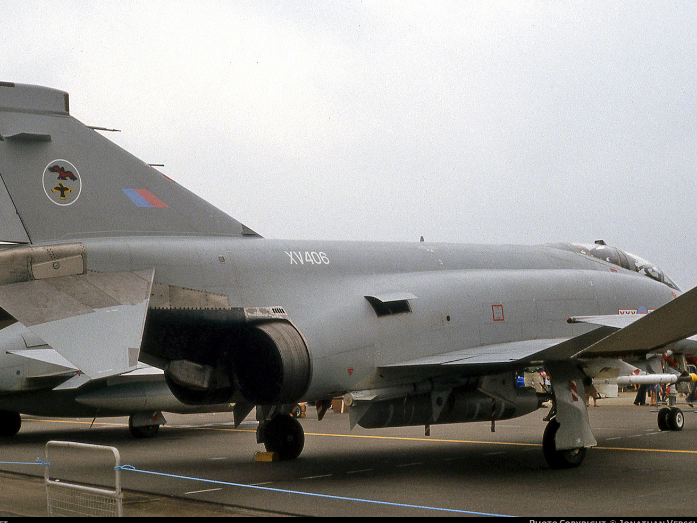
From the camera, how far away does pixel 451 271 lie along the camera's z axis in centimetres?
1116

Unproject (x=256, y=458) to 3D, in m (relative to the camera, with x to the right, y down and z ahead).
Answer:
(-1.34, 2.87, 11.47)

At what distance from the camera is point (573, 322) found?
1139 cm

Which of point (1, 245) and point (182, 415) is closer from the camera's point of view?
point (1, 245)

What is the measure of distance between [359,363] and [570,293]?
156 inches

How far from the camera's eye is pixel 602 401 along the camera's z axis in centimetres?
2351

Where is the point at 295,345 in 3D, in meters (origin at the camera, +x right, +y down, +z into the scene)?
(-0.59, 0.94, 8.79)

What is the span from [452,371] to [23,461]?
706 cm

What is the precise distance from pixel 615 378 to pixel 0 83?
824cm

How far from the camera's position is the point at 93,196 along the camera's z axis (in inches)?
340

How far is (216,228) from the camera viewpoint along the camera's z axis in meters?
9.59

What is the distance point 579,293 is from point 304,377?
501 cm

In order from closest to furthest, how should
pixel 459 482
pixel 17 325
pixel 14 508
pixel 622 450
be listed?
pixel 14 508
pixel 459 482
pixel 622 450
pixel 17 325

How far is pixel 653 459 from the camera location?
10.4 m

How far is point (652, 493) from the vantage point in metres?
7.90

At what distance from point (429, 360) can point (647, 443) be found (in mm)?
4790

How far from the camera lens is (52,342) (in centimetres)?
617

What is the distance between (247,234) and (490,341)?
3575 millimetres

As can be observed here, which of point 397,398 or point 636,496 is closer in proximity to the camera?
point 636,496

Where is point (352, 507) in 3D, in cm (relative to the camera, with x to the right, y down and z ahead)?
(3, 233, 747)

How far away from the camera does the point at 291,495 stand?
8266mm

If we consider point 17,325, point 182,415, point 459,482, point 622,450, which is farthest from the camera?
point 182,415

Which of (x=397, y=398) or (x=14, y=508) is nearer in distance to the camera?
(x=14, y=508)
